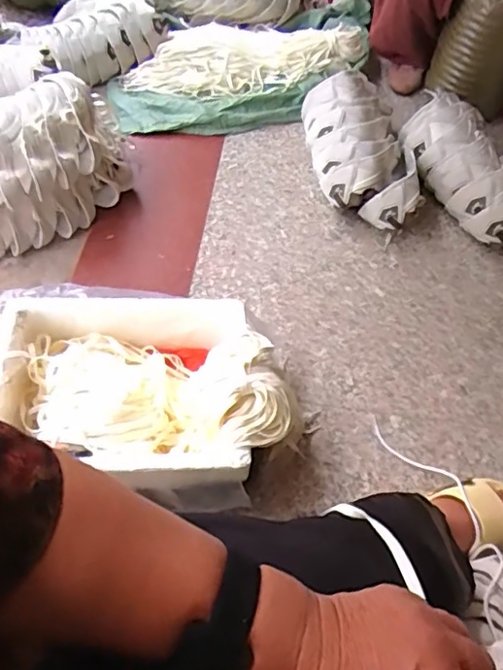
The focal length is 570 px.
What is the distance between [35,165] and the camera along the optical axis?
0.988 meters

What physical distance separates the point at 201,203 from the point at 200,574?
0.947 metres

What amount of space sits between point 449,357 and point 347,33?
822mm

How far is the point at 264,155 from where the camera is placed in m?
1.248

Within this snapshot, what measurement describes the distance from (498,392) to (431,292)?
222 mm

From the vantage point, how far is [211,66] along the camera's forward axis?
134.8 centimetres

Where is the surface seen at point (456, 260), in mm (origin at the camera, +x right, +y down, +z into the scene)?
(414, -150, 1124)

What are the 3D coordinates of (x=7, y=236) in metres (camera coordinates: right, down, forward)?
(-0.462, -0.188, 1.077)

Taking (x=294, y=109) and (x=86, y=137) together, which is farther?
(x=294, y=109)

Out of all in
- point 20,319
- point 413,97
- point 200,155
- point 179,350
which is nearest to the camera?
point 20,319

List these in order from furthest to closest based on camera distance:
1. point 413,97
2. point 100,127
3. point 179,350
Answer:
1. point 413,97
2. point 100,127
3. point 179,350

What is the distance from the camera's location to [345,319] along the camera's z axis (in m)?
1.030

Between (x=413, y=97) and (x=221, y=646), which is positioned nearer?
(x=221, y=646)

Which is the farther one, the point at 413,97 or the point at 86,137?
the point at 413,97

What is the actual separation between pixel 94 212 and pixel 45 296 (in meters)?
0.368

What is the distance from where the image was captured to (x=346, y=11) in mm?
1421

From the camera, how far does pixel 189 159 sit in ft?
4.035

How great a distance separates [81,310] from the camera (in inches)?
33.09

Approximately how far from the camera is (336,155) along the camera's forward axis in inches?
43.28

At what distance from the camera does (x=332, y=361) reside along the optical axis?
98.7cm

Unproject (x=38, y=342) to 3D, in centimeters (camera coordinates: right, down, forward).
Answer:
(-31.9, 0.9, 86.5)

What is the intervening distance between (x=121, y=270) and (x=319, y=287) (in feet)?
1.239

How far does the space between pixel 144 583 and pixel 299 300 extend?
79.6 cm
